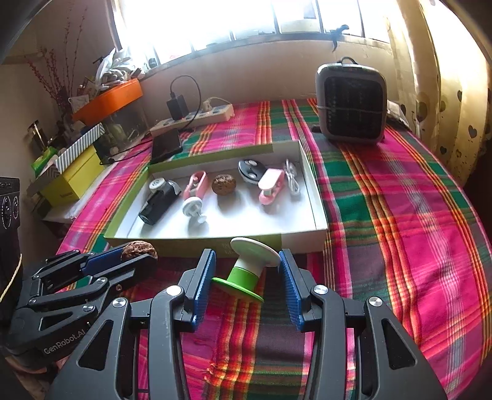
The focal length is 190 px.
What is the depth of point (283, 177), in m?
0.223
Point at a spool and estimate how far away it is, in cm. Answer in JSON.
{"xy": [257, 256], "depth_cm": 11.0}
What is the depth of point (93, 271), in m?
0.113
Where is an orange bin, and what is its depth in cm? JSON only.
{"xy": [122, 95], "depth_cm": 42.6}
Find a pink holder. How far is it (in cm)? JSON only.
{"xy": [270, 184], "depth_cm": 19.9}
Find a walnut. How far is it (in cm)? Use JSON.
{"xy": [137, 247], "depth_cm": 12.9}
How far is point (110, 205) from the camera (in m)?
0.296
